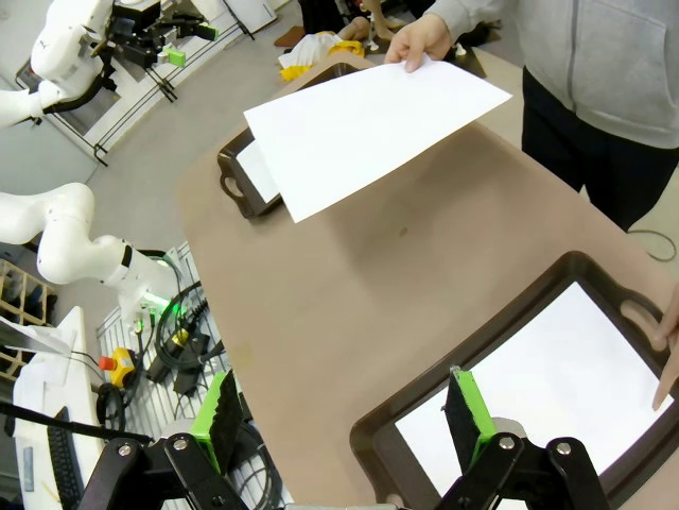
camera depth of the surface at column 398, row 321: 0.526 m
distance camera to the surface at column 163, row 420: 0.789 m
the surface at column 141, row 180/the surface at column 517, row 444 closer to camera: the surface at column 517, row 444
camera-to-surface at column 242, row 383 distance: 0.586 m
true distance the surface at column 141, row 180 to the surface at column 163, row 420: 2.781 m
